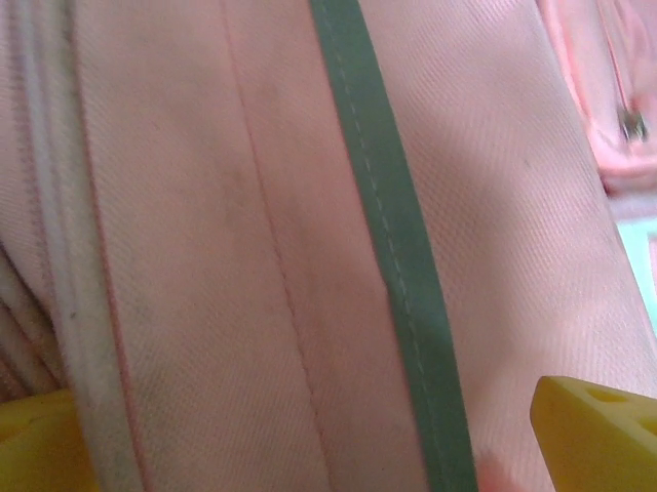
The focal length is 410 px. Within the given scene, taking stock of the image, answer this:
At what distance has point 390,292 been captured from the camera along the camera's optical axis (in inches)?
4.40

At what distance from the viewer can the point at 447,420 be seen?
0.106m

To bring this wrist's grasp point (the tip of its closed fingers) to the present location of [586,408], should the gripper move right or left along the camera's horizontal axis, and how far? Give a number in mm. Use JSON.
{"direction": "right", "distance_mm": 48}

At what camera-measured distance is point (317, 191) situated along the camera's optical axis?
4.61 inches

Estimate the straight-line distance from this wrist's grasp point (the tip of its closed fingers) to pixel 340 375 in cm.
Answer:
1.8

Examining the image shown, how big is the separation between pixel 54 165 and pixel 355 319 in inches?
3.26

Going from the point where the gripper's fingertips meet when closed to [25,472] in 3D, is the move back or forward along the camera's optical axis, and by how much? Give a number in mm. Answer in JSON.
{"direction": "back", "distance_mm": 32}

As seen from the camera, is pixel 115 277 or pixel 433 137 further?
pixel 433 137

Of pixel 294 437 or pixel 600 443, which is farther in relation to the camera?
pixel 294 437

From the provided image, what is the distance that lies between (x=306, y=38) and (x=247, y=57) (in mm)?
19

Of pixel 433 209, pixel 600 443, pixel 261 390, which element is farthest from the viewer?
pixel 433 209

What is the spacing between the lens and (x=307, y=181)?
11.8 cm

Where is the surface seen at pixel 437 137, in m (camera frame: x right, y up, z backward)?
(0.036, 0.036, -0.131)

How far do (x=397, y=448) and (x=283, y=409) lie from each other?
31 millimetres

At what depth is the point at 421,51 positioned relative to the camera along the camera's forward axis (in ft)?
0.442

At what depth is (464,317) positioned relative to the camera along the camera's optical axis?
0.403 ft

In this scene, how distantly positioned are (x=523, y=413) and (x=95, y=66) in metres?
0.153

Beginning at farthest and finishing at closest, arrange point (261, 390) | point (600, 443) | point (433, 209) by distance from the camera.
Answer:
point (433, 209) > point (261, 390) > point (600, 443)

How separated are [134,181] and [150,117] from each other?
0.019 meters

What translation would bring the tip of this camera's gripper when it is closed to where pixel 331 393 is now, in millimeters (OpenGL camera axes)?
(0, -6, -18)

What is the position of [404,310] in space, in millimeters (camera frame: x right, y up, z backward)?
(21, -17, -111)

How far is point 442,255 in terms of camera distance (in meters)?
0.125

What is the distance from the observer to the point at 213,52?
118 millimetres

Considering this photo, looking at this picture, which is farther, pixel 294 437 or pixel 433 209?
pixel 433 209

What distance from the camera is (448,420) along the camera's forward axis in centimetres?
10.6

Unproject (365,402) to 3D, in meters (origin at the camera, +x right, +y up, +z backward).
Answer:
(0.011, -0.041, -0.109)
